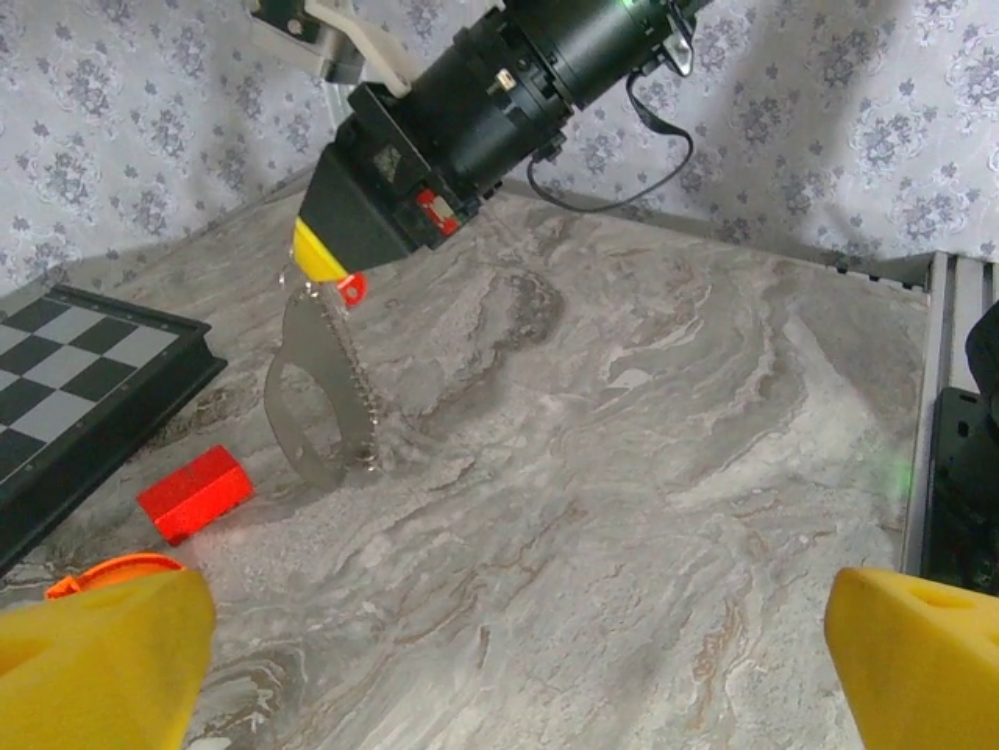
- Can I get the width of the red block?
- 0.039 meters
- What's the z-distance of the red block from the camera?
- 0.389 meters
